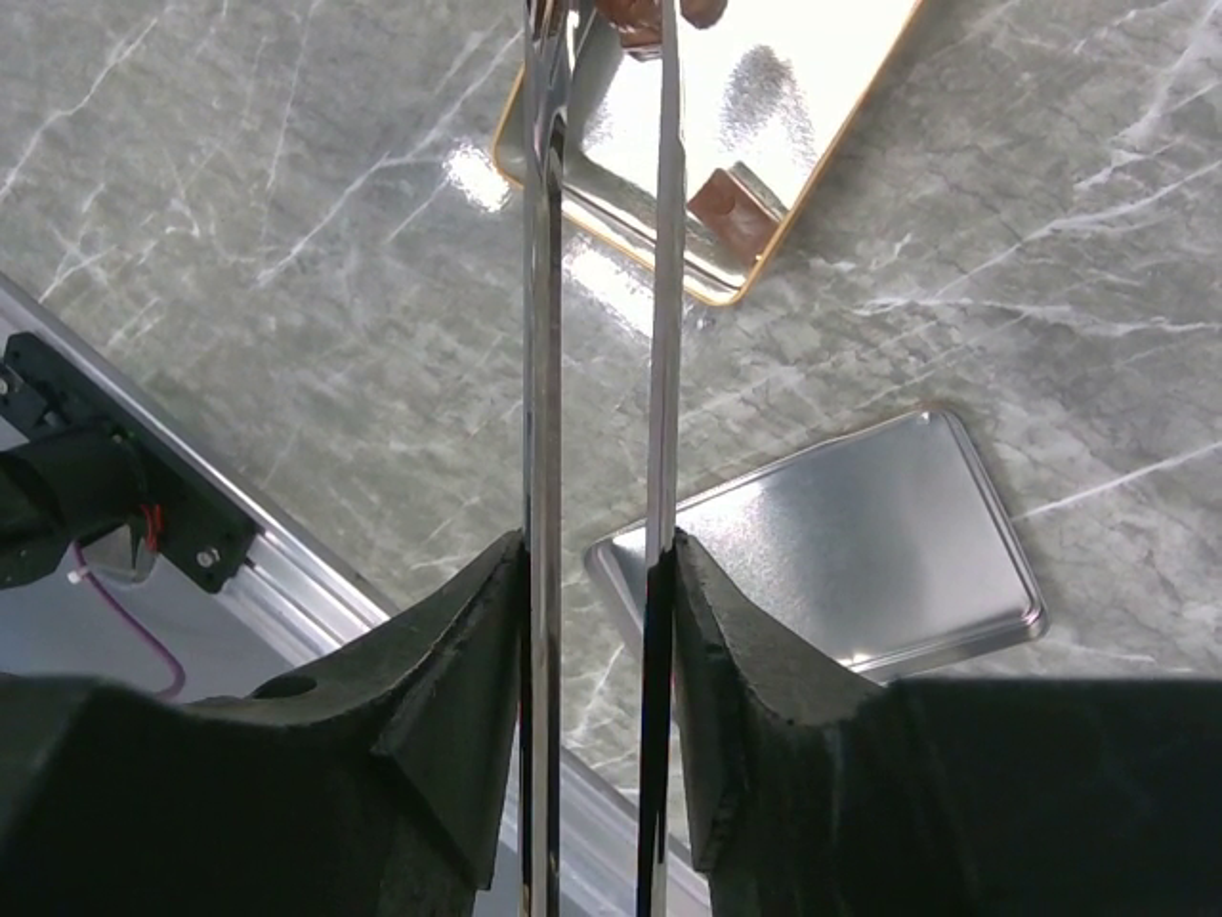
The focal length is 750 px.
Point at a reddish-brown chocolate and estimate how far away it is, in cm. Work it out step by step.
Pixel: (722, 205)
Edge pixels: (702, 186), (765, 245)
Size in pixels = sqrt((765 - 702)**2 + (245 - 186)**2) = 86 px
Real size ~ 3.7 cm
Distance from the camera = focal length * real size / size in pixels = 750 * 3.7 / 86 = 32.3 cm
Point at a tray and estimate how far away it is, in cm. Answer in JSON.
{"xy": [778, 77], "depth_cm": 29.3}
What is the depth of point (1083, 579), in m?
0.32
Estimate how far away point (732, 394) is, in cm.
34.5
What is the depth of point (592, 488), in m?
0.39
